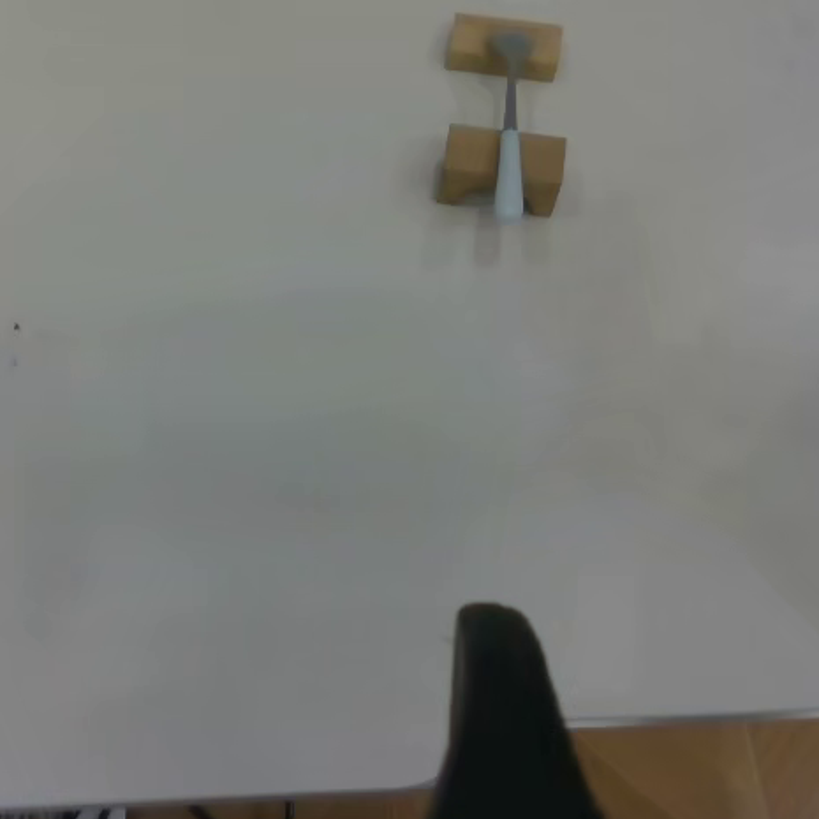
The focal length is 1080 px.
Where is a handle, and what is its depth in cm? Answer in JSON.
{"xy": [509, 184], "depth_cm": 53.9}
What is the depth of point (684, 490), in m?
0.499
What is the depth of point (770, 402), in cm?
51.7
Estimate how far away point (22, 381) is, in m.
0.526
